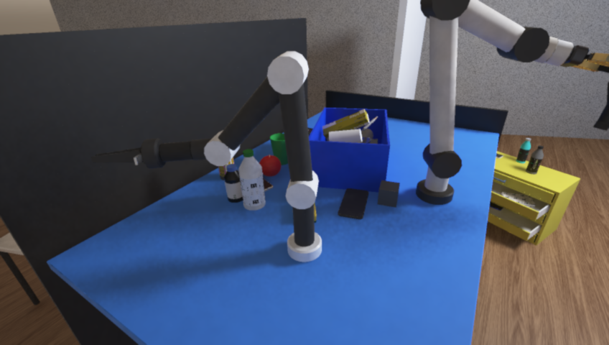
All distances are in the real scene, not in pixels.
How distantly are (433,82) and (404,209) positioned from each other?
371 mm

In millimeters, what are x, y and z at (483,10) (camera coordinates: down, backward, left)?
(-388, -715, -429)

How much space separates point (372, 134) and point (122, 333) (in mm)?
1248

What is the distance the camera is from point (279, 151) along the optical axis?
1.153 m

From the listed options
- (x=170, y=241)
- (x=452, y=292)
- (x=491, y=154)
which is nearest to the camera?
(x=452, y=292)

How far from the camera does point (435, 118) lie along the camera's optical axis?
32.51 inches

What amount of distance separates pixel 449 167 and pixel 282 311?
0.611m

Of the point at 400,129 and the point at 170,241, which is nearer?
the point at 170,241

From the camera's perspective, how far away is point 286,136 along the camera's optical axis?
597mm

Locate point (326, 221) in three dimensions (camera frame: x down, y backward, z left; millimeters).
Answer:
(141, -865, -64)

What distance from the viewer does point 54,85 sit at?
80.4cm

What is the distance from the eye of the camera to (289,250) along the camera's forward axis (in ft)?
2.407

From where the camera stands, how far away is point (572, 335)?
4.880ft

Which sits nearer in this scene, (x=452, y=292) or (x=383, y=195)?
(x=452, y=292)

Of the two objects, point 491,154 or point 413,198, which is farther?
point 491,154

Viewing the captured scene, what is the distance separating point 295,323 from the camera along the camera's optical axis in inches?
22.93

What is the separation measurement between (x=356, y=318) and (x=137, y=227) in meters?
0.658

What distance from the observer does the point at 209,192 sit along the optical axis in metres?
1.018

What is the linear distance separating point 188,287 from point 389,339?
1.429 ft

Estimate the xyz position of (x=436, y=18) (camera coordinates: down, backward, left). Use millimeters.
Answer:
(-367, -710, -314)

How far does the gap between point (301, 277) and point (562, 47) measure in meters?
0.881

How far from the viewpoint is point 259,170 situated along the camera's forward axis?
876 mm

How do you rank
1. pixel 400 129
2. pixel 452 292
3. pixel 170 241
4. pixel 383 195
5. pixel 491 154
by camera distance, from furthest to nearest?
pixel 400 129 → pixel 491 154 → pixel 383 195 → pixel 170 241 → pixel 452 292
